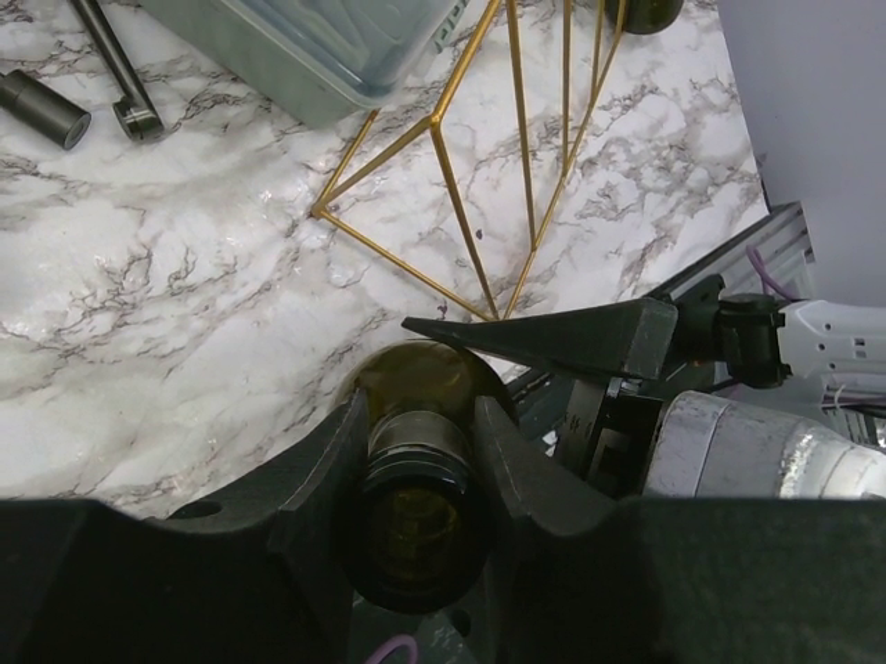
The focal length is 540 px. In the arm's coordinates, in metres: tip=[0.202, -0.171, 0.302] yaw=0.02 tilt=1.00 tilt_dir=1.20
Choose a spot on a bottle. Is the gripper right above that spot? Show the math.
Bottle: at (417, 519)
Going straight down, the gripper lands at: (423, 407)
Error right in the image ≈ -0.019 m
Error up in the image ≈ -0.019 m
Image right, in the arm's axes = (cos(yaw), sin(yaw)) = (cos(0.02), sin(0.02)) = (1.000, 0.020)
Image up, in the arm's axes = (-sin(yaw), cos(yaw)) = (-0.020, 1.000)
Move = error right · image right + error up · image up = -0.019 · (1.000, 0.020) + (-0.019) · (-0.020, 1.000) = (-0.019, -0.019) m
Goal = tip + move = (0.202, -0.171) + (-0.019, -0.019) = (0.183, -0.190) m
Distance to move = √((-0.019)² + (-0.019)²) = 0.027 m
Lined up (within 0.02 m)? 0.027 ≥ 0.02, so no
